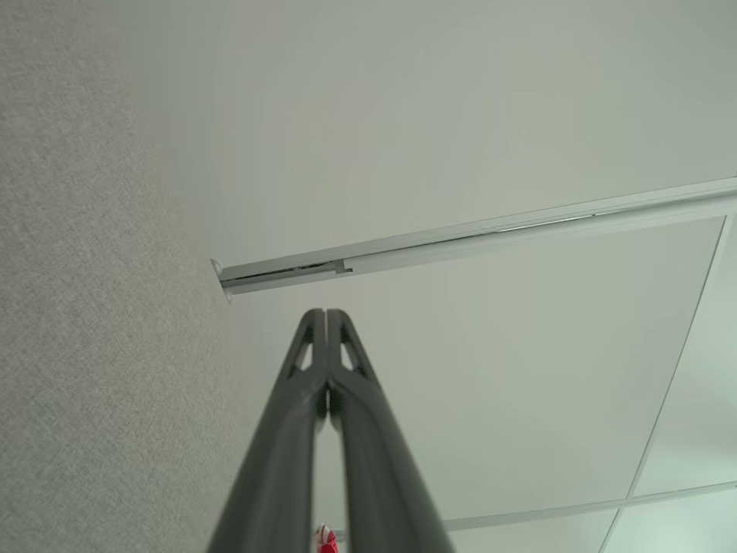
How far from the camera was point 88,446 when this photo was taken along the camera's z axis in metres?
0.166

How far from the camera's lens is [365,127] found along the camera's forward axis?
64.8cm

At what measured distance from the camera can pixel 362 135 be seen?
2.143 feet

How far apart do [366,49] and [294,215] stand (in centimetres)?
29.6

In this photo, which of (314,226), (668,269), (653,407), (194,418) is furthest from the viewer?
(653,407)

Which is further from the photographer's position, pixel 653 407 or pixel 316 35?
pixel 653 407

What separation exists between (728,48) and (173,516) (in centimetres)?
100.0

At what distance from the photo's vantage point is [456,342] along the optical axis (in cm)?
89.6

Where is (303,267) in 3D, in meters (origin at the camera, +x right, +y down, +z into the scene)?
(-0.135, -0.017, 0.771)

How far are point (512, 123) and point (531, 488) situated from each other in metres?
1.147

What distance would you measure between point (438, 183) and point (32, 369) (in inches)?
26.15

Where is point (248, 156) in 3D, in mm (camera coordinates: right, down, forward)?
(-209, -208, 641)

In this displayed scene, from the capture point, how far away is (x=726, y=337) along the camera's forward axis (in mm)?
963

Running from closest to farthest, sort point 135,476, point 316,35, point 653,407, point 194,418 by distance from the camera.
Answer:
point 135,476, point 194,418, point 316,35, point 653,407

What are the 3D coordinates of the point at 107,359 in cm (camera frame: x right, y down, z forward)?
(-14.6, 4.7, 19.3)

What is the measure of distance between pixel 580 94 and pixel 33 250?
78.1cm

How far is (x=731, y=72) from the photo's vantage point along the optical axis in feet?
2.197

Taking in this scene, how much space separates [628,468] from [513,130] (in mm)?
1200

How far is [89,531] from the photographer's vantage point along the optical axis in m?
0.157

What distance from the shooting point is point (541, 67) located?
64.0cm

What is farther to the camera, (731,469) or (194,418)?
(731,469)

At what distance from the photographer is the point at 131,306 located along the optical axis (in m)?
0.224

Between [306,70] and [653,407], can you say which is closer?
[306,70]
